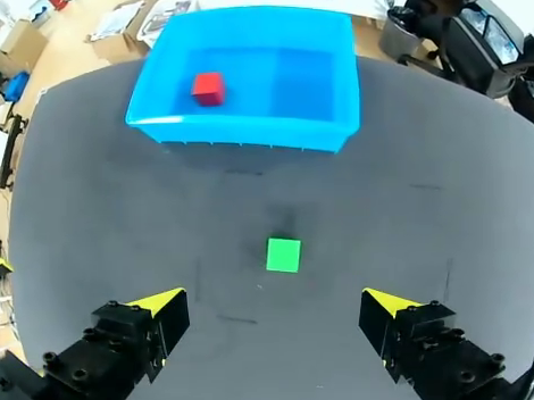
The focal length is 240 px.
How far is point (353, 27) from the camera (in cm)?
106.9
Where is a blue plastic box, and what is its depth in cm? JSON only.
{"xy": [286, 63], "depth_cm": 26.8}
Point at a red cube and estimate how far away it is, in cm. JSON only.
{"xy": [208, 90], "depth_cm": 23.4}
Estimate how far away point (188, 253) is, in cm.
24.3
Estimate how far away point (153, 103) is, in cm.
22.7
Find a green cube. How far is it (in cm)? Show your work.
Pixel: (283, 250)
Endpoints: (268, 254), (299, 256)
Size in pixels = √((299 − 268)² + (256 − 254)²) = 31 px
Physical size ≈ 2.9 cm
Depth = focal length × physical size ÷ size in pixels = 240 × 2.9 ÷ 31 = 22.5 cm
